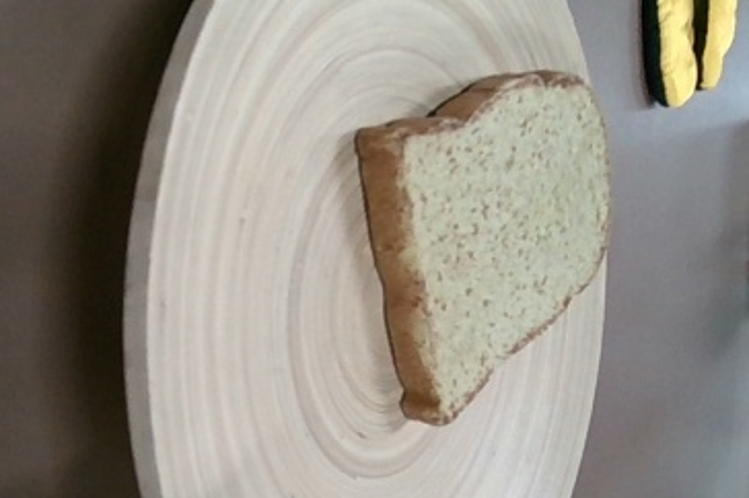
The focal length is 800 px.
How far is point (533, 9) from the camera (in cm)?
33.4
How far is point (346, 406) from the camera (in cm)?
29.2
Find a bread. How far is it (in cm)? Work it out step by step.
Location: (490, 190)
Edge pixels: (470, 87), (518, 349)
Size in pixels = √((518 - 470)² + (349 - 87)²) = 266 px
Real size ≈ 11.2 cm
Depth = focal length × real size / size in pixels = 800 × 11.2 / 266 = 33.7 cm
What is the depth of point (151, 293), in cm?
17.2
